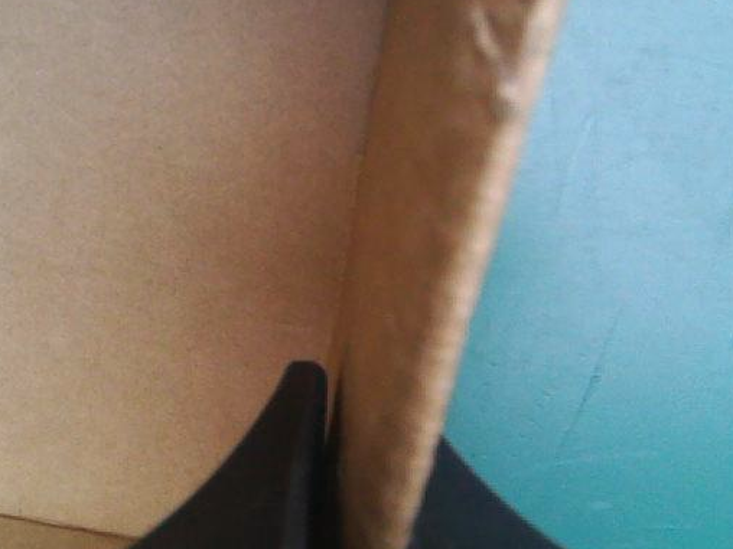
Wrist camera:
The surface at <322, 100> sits 16 cm from the camera.
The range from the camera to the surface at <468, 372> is 18 cm.
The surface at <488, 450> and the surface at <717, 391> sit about 6 cm from each other.
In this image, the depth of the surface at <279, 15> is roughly 16 cm.
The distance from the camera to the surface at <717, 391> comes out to 18 cm.
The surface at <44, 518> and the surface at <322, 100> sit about 13 cm from each other.
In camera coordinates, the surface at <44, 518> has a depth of 19 cm.
